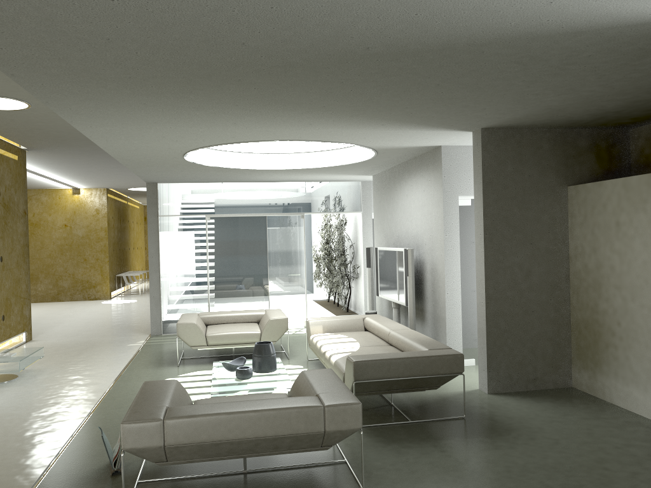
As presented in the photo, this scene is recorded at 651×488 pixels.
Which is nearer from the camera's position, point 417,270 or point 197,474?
point 197,474

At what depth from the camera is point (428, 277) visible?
7.30m

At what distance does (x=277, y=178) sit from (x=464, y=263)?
4.13 metres

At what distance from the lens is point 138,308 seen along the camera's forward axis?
46.5 feet

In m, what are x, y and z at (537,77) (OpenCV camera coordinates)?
(1.47, -1.15, 3.91)

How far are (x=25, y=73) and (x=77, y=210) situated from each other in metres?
14.1

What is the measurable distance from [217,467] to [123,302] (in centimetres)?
1278

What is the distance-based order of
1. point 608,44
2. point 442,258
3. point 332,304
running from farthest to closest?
point 332,304 → point 442,258 → point 608,44

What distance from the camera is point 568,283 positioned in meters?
5.89

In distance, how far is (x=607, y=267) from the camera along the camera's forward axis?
5.31 meters

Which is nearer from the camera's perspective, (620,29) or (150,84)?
(620,29)

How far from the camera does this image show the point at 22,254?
31.2ft

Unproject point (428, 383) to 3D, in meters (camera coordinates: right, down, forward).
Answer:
(0.92, 1.25, 5.04)

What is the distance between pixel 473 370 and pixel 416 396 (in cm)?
136

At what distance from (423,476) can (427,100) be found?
279cm

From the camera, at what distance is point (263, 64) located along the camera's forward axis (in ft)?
11.3

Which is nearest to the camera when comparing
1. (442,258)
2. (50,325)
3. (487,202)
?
(487,202)

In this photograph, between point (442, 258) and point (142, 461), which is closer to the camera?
point (142, 461)

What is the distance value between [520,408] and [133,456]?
11.2 ft

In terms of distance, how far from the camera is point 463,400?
16.4 ft

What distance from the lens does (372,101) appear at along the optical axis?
445 centimetres

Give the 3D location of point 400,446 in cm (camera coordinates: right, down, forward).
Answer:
(58, 157, 437)

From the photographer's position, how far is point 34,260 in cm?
1627
